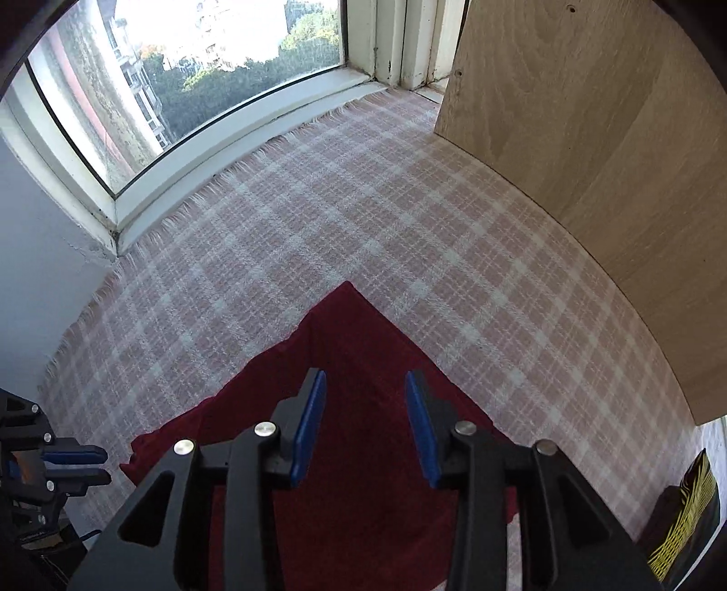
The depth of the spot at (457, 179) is 0.25 m.
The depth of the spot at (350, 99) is 0.27 m.
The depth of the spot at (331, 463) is 0.16 m.
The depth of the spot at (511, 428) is 0.17 m.
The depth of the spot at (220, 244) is 0.22 m.
